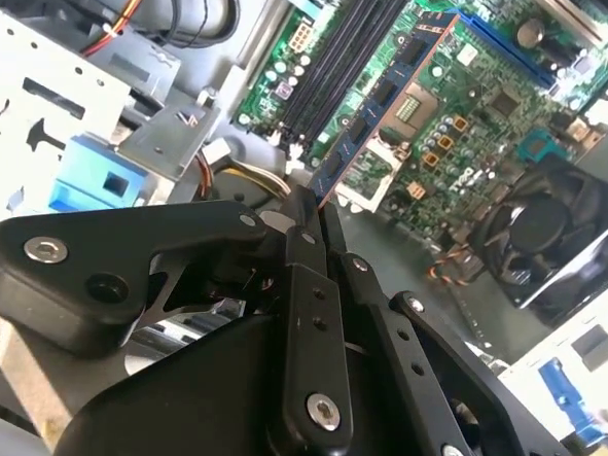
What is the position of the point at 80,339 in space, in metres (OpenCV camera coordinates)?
(-0.036, 0.018, 0.064)

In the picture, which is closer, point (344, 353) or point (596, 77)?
point (344, 353)

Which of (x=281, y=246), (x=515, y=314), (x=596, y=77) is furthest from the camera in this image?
(x=596, y=77)

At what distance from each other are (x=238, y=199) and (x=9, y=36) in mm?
228

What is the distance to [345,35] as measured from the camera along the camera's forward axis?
1.003 ft

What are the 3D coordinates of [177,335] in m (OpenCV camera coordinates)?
(-0.080, 0.068, 0.255)

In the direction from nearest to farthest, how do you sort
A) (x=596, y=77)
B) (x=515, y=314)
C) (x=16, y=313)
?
(x=16, y=313), (x=515, y=314), (x=596, y=77)

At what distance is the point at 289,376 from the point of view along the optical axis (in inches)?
2.59

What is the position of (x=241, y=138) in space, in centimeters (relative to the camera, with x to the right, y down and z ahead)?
(-5.6, -7.9, 35.8)

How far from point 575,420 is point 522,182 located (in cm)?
20.6

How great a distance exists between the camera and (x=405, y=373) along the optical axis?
0.077 m

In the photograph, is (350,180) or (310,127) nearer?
(310,127)

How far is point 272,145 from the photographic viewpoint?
361mm

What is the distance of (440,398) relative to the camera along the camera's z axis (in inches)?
2.98

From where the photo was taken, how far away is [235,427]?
0.061 meters

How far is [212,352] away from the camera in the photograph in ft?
0.237

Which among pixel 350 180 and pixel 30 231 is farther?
pixel 350 180

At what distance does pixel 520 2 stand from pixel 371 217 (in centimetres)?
20.2

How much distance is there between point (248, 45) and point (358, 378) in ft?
1.004

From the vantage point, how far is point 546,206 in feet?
0.948

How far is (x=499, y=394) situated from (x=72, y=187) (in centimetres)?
20.3

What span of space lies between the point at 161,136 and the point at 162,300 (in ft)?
0.584

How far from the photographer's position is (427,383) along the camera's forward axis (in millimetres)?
78
